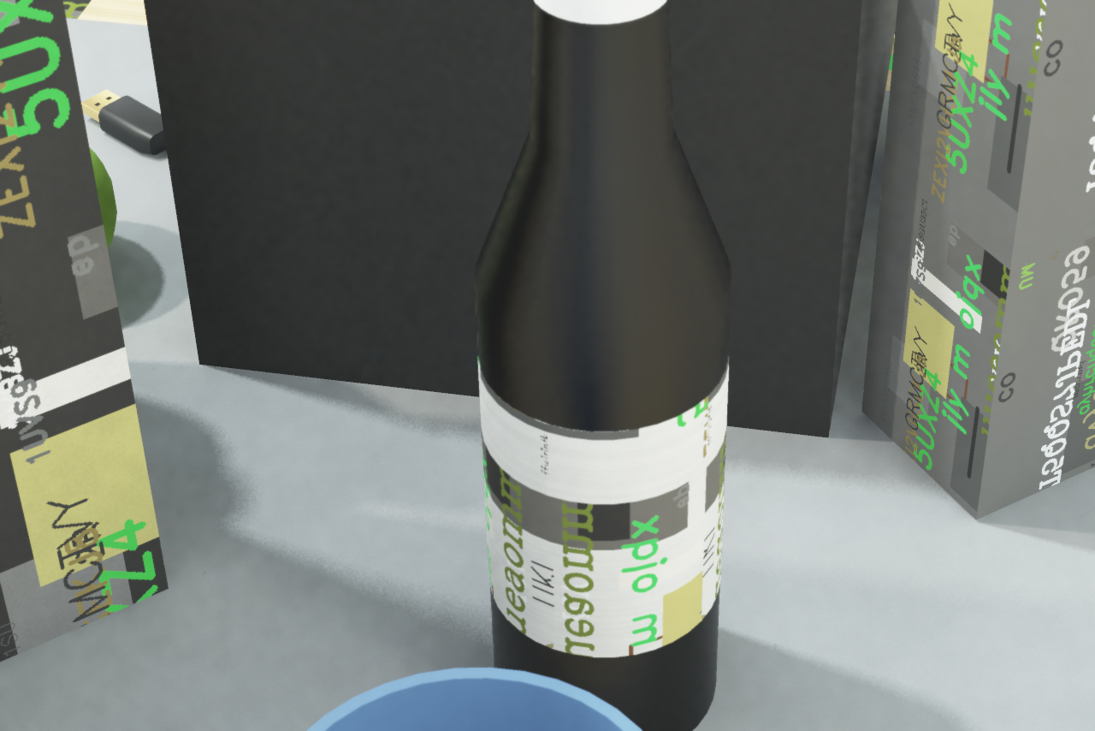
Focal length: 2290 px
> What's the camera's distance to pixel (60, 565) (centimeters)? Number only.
62.1
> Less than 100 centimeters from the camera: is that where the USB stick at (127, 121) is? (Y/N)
Y
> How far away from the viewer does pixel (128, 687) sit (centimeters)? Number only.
62.1
